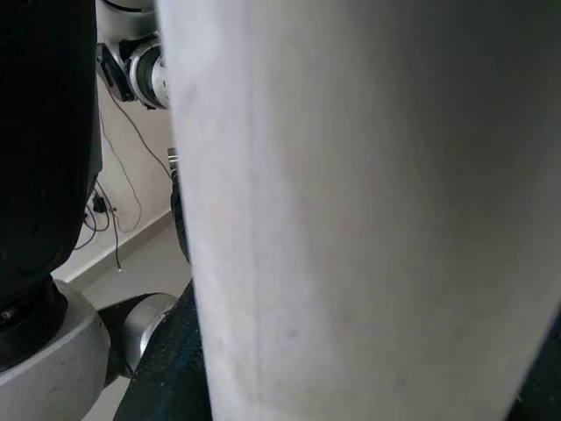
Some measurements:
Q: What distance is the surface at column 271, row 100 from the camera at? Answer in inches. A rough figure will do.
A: 2 in
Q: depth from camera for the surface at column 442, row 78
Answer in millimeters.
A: 42 mm
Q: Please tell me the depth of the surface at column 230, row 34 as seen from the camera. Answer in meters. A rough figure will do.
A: 0.05 m
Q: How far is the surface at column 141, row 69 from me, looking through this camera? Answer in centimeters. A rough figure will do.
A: 36 cm
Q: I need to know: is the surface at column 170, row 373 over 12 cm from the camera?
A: nope
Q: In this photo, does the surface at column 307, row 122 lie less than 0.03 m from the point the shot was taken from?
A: nope
